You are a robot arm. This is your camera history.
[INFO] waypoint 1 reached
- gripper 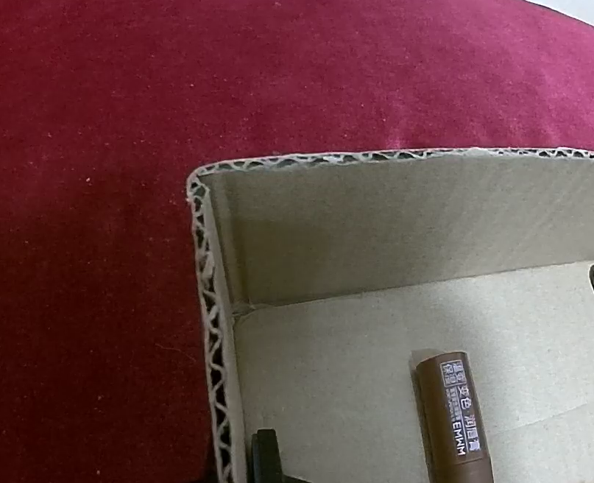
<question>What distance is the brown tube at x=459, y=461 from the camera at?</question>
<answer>About 11.1 cm.</answer>
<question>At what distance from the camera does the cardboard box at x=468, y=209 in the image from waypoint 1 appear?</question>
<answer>About 11.5 cm.</answer>
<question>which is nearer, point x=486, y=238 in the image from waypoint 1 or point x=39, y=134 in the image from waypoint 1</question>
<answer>Point x=486, y=238 in the image from waypoint 1.</answer>
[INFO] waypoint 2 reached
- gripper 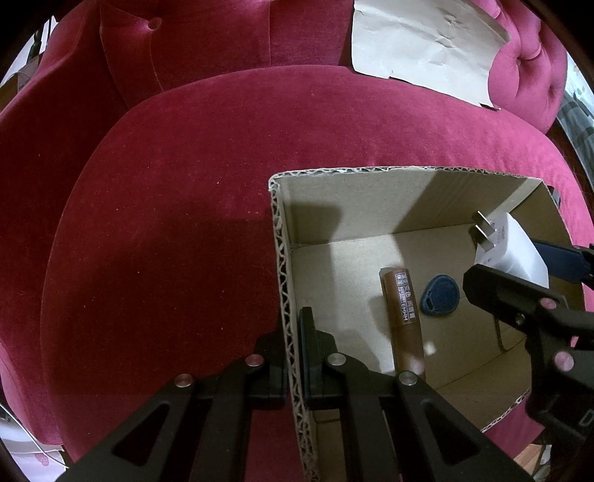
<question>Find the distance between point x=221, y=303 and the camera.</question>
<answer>About 13.1 cm.</answer>
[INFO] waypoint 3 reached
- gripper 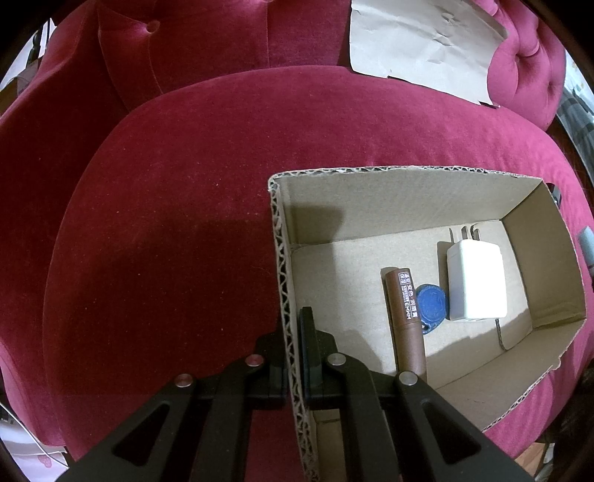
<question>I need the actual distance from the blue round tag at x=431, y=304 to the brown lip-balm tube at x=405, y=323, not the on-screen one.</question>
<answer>About 2.7 cm.</answer>
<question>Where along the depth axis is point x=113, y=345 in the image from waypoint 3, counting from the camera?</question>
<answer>About 12.0 cm.</answer>
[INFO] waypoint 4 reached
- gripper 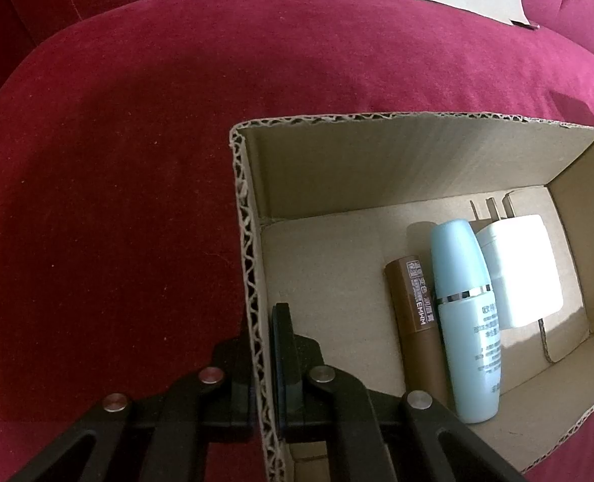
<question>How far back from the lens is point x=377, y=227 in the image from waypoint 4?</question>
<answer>About 14.7 cm.</answer>
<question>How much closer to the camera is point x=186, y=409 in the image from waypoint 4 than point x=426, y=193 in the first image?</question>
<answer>4.2 cm.</answer>
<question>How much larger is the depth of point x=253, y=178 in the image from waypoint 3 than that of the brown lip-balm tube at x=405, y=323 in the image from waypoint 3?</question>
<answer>About 5.2 cm.</answer>
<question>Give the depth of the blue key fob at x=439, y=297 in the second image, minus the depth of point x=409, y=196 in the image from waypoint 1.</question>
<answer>2.1 cm.</answer>
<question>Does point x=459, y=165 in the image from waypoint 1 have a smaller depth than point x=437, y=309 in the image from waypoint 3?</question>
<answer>Yes.</answer>
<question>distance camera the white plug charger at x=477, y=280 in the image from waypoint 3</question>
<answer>About 10.9 cm.</answer>
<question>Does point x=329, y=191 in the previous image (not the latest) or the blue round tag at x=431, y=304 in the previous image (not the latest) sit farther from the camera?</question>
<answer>The blue round tag at x=431, y=304 in the previous image (not the latest).</answer>
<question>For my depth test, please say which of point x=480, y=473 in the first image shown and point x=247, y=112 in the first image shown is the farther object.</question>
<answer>Point x=247, y=112 in the first image shown.</answer>
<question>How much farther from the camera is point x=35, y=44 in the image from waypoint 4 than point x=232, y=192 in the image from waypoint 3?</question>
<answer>6.9 cm.</answer>
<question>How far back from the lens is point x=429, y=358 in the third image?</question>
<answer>About 11.7 cm.</answer>
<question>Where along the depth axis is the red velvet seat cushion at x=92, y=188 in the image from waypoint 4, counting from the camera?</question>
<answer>About 14.6 cm.</answer>
